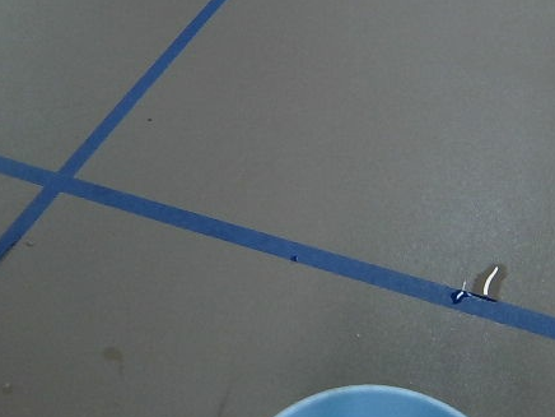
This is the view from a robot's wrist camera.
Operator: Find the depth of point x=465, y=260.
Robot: 263 millimeters
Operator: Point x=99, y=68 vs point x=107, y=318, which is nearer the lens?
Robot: point x=107, y=318
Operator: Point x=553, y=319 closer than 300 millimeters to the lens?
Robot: yes
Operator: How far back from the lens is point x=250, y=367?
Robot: 242 millimeters
